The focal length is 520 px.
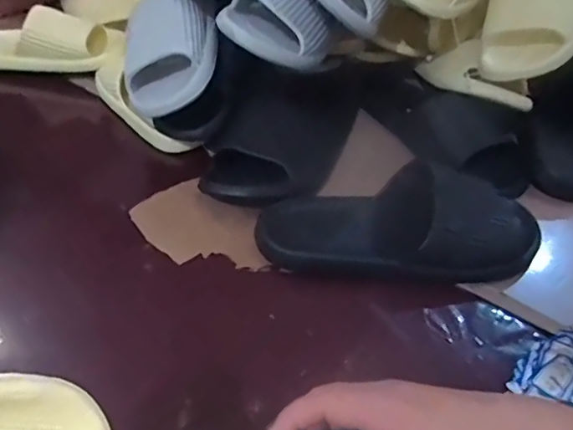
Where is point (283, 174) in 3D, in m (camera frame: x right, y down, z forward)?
(-0.003, -0.042, 0.541)

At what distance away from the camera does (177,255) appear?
1.606ft

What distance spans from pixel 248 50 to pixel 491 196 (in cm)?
28.5

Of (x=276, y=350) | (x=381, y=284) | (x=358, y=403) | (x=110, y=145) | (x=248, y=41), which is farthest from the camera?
(x=110, y=145)

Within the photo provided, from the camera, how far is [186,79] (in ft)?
1.78

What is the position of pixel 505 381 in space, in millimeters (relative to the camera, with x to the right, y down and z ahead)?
(171, 129, 406)

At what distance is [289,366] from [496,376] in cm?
16.2

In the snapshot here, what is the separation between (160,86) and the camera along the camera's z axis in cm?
55.5

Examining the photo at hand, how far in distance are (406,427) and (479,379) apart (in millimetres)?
162

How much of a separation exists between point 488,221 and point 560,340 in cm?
12.4

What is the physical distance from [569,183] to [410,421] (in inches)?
15.29

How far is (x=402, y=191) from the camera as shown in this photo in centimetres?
49.7

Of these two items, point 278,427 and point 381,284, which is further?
point 381,284

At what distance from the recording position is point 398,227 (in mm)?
489

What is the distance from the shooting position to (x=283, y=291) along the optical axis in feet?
1.51

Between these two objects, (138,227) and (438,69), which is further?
(438,69)

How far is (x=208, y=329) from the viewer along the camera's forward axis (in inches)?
17.15

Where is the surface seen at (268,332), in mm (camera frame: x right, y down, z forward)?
(-15, 98, 436)

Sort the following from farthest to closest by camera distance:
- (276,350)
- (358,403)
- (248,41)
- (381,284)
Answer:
(248,41) > (381,284) > (276,350) > (358,403)

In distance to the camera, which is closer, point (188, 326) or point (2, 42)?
point (188, 326)

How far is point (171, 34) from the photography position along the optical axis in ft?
1.79

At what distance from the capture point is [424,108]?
593mm

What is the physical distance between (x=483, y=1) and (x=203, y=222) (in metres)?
0.43
